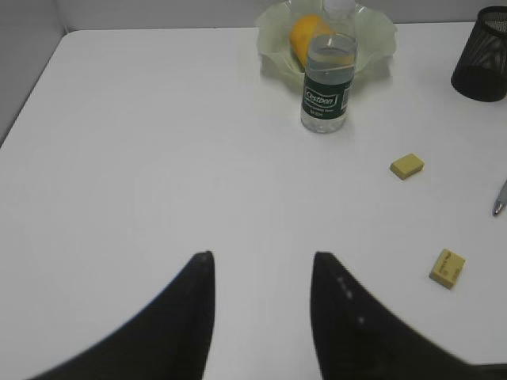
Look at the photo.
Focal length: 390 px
If the arm picks up the bottle near column 329, row 69 and sets it down on the yellow eraser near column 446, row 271, is its sideways motion in the image leftward?
no

A graduated filter darkens the photo progressively toward its bottom edge. Which of the yellow eraser or the bottle near column 329, row 69 gets darkened more?
the yellow eraser

To swap the yellow eraser and the bottle near column 329, row 69, which way should someone at the camera slide the yellow eraser, right or left?
left

